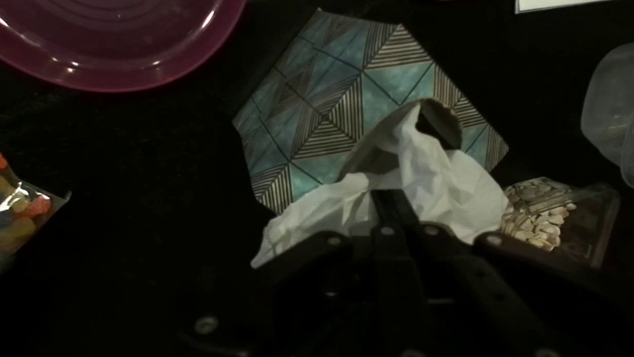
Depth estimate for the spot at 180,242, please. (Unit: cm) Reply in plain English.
32.3 cm, roughly.
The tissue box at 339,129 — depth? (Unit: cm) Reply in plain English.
The camera is 18.4 cm from the tissue box at 339,129.
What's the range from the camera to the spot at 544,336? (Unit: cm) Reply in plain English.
Around 7.4 cm.
